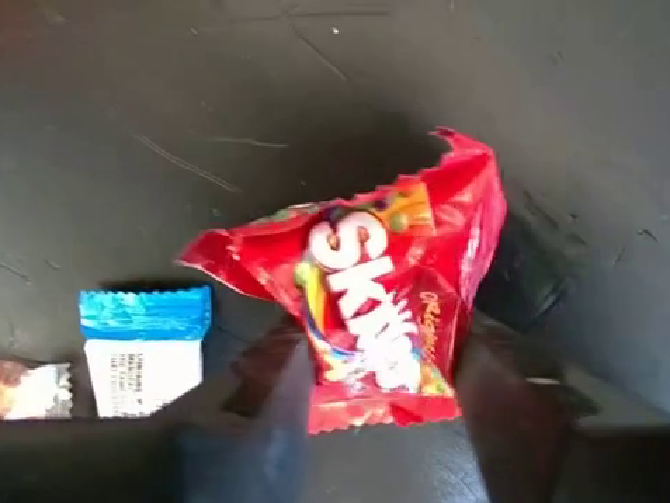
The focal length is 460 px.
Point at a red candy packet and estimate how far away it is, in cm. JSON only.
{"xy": [377, 281], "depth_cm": 8.6}
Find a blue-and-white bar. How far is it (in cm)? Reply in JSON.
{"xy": [142, 351], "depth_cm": 11.7}
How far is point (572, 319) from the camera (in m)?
0.112
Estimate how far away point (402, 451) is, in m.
0.126
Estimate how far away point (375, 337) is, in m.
0.088
